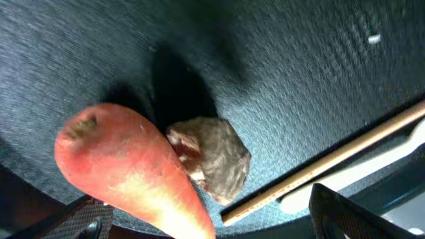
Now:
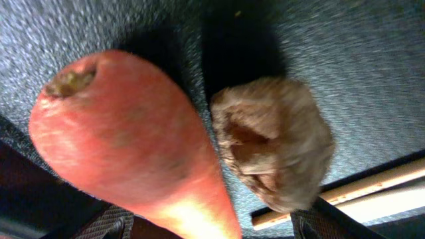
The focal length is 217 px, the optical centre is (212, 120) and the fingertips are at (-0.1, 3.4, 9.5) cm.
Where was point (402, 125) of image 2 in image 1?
[311, 129]
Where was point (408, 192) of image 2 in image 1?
[332, 177]
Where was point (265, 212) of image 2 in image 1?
[231, 209]
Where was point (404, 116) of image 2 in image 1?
[308, 123]
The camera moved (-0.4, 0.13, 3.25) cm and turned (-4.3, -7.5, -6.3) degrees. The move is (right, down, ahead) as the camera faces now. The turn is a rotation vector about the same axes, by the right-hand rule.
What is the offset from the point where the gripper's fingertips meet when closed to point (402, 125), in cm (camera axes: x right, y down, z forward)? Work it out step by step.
Same point in image 1: (311, 129)
Lens distortion: small
Without the rotation = (311, 129) rotated by (4.3, 7.5, 6.3) degrees = (347, 126)
Disparity in x = 347 - 402 = -55 px
Pixels from centre = 347 - 212 = 135 px
Depth = (focal length * move right - pixels from centre * move ahead) / disparity = (217 * (-0.4) - 135 * 3.25) / (-55) = (-86.8 - 438.75) / (-55) = -525.55 / (-55) = 9.6 cm
Right of the camera = (x - centre x) * depth / focal length = (402 - 212) * 9.6 / 217 = 8.4 cm
Down from the camera = (y - centre y) * depth / focal length = (125 - 120) * 9.6 / 217 = 0.2 cm
Offset = (right, down, depth) - fingertips = (8.4, 0.2, 9.6) - (-0.1, 3.4, 9.5) = (8.5, -3.2, 0.1) cm
Would closing now pinch that exact spot? no
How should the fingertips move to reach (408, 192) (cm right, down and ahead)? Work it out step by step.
Same point in image 1: (332, 177)
Lens distortion: small
Without the rotation = (332, 177) rotated by (4.3, 7.5, 6.3) degrees = (362, 179)
Disparity in x = 362 - 408 = -46 px
Pixels from centre = 362 - 212 = 150 px
Depth = (focal length * move right - pixels from centre * move ahead) / disparity = (217 * (-0.4) - 150 * 3.25) / (-46) = (-86.8 - 487.5) / (-46) = -574.3 / (-46) = 12.5 cm
Right of the camera ≈ 11.5 cm
Down from the camera ≈ 4.3 cm
Offset = (right, down, depth) - fingertips = (11.5, 4.3, 12.5) - (-0.1, 3.4, 9.5) = (11.6, 0.9, 3.0) cm
Would closing now pinch that exact spot? no
